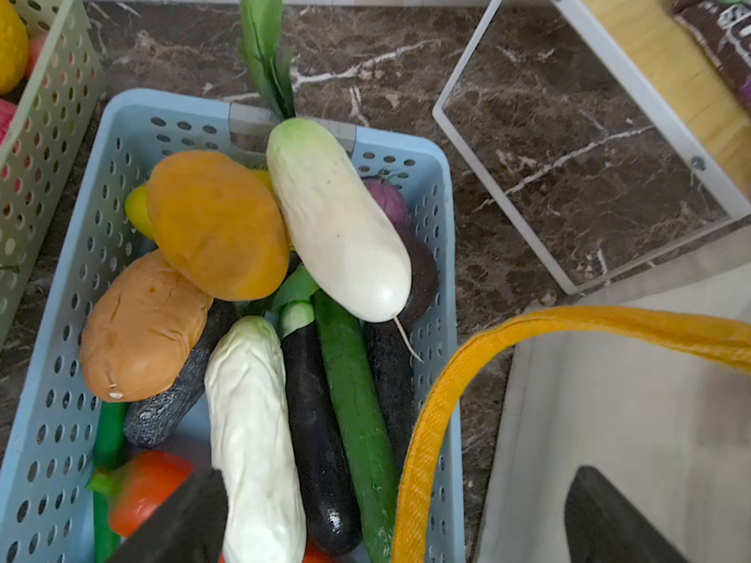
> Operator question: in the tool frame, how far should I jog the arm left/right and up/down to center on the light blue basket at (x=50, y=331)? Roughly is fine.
16 centimetres left; 4 centimetres down
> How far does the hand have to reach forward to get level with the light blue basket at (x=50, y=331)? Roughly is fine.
11 centimetres
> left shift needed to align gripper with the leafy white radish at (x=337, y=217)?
Yep
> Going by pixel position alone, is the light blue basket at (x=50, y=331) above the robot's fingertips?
Yep
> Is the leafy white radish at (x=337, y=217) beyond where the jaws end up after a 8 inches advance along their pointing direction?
Nope
